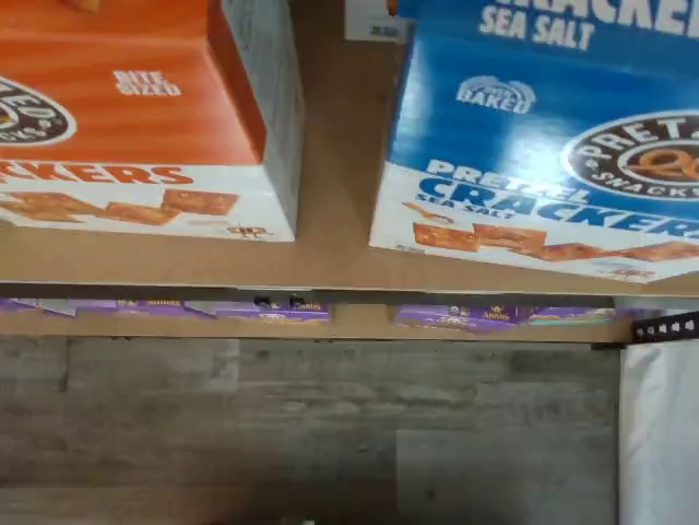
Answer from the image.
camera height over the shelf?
32.9 cm
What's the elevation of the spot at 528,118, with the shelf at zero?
18.3 cm
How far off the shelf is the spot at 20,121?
16.5 cm
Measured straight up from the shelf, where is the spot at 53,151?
14.0 cm
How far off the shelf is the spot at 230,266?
0.0 cm
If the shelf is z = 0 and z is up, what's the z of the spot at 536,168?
15.4 cm
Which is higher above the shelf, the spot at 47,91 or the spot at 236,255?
the spot at 47,91
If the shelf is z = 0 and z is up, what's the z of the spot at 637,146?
17.8 cm
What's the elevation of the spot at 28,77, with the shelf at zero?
19.1 cm
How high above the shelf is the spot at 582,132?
18.1 cm
